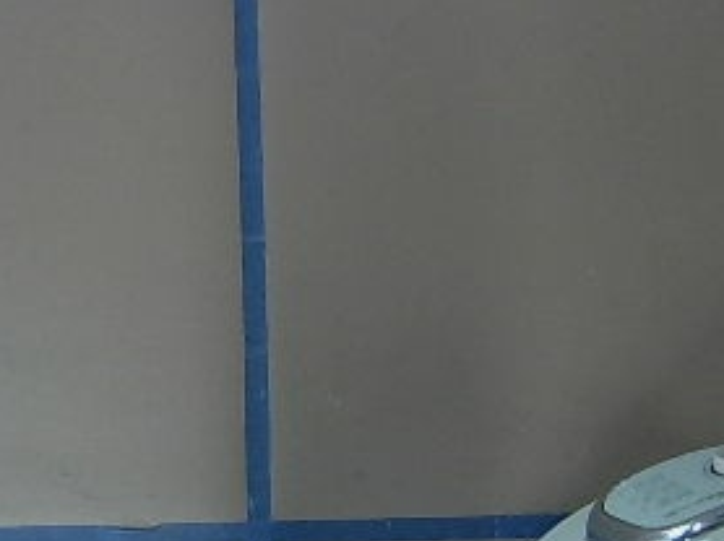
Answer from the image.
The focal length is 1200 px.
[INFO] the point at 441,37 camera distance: 509 millimetres
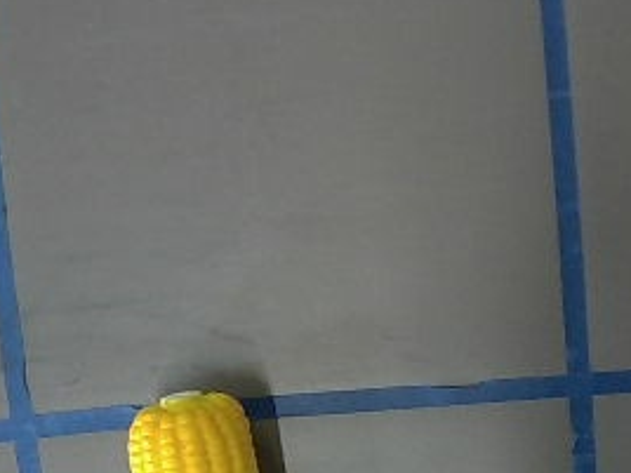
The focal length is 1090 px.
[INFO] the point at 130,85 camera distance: 472 millimetres
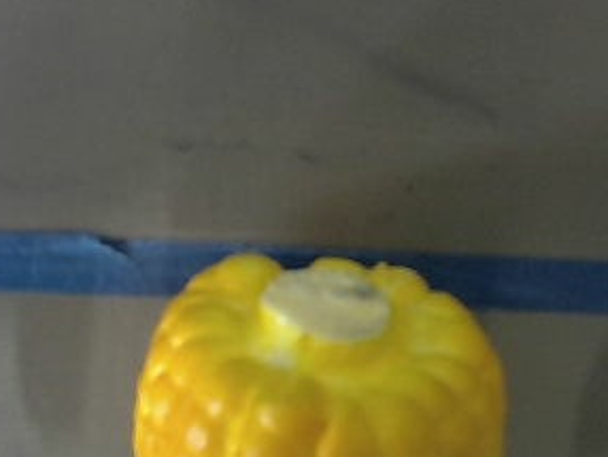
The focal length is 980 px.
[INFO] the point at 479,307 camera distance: 159 millimetres
